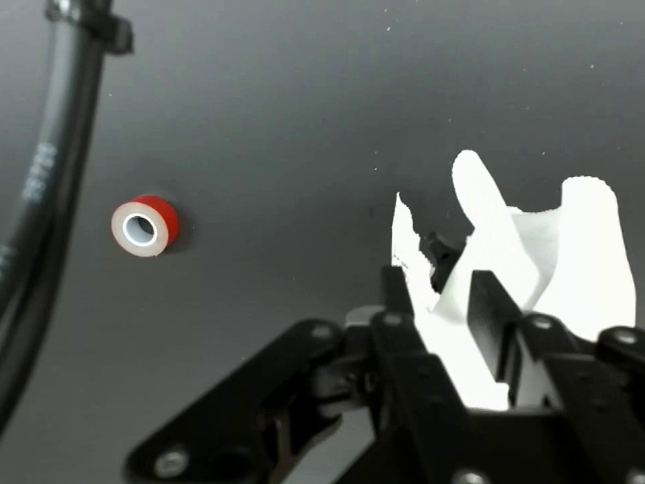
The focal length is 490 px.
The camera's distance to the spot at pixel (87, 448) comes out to 60.8 cm.
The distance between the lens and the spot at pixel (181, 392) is 55.1 cm.
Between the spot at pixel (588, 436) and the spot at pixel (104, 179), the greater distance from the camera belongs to the spot at pixel (104, 179).
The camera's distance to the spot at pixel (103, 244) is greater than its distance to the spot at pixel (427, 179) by 7.2 cm.
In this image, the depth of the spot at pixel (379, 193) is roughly 43.1 cm.
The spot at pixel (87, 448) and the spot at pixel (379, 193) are 47.5 cm apart.
